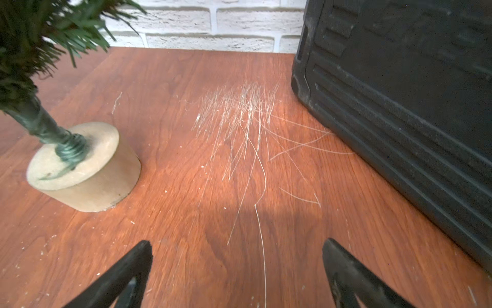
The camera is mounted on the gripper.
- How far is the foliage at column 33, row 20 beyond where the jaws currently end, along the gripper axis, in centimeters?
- Still 4.5cm.
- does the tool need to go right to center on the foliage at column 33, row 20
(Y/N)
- N.
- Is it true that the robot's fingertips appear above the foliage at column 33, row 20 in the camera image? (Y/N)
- N.
